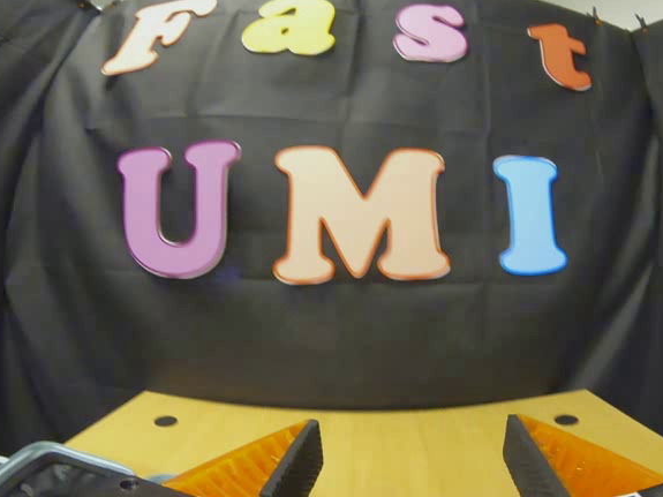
### Any idea how far the wooden table at 409,453 is from the point at 431,130 in cm?
That's roughly 73.8 cm.

### Depth reading at the wooden table at 409,453 in cm?
51.4 cm from the camera.

### Estimate the distance that separates the point at 283,352 and the point at 573,15. Give it in cm.
Just about 143.6 cm.

### the depth at the point at 143,202 in cm?
Approximately 74.7 cm.

### What is the distance between the camera and the point at 573,15 in cm?
The camera is 79.1 cm from the point at 573,15.

### Say how far the point at 136,49 is from the point at 143,202. Give it in cm.
Around 54.9 cm.

### Using depth, how far is the point at 175,285 from the point at 258,266 in cm?
I get 19.3 cm.

### How far does the point at 431,130 lie from the point of view of this shot in cm?
The point at 431,130 sits about 76.3 cm away.

